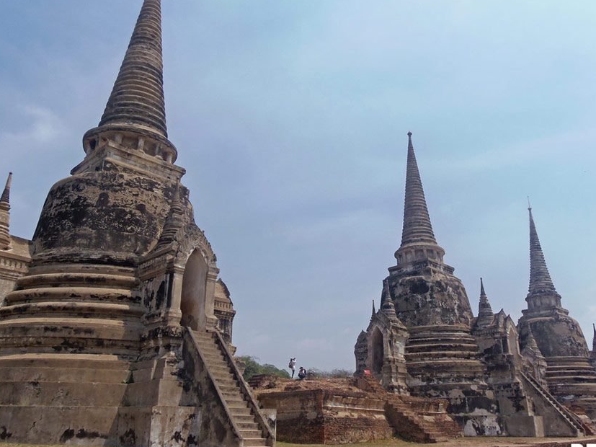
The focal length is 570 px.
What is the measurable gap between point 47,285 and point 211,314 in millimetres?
5025

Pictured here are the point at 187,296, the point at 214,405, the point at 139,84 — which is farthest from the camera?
the point at 139,84

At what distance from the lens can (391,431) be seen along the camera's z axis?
20743 mm

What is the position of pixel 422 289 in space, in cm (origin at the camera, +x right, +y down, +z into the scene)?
(714, 377, 3254)

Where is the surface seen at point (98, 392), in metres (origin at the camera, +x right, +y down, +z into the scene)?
(-5.16, 4.37, 14.98)

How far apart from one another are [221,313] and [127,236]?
24.1 ft

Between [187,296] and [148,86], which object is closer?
[187,296]

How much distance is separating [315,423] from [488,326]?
15.8 metres

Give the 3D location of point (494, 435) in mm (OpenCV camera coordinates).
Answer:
(9310, 10005, 26869)

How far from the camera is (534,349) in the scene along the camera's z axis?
37781 millimetres

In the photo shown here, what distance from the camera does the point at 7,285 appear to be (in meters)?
17.9

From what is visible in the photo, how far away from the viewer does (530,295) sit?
44.0m

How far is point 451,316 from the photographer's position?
31514 millimetres

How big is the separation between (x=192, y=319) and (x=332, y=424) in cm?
552

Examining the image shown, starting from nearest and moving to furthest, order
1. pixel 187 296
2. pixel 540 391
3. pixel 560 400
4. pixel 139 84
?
1. pixel 187 296
2. pixel 139 84
3. pixel 540 391
4. pixel 560 400

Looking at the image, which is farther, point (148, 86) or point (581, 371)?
point (581, 371)

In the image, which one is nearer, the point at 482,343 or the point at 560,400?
the point at 482,343

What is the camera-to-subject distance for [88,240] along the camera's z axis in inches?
728

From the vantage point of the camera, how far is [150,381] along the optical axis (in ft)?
48.6

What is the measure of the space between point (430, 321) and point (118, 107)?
64.2 feet

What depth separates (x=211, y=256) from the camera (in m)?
18.0

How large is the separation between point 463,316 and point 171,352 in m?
21.0

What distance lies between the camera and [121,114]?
2232cm
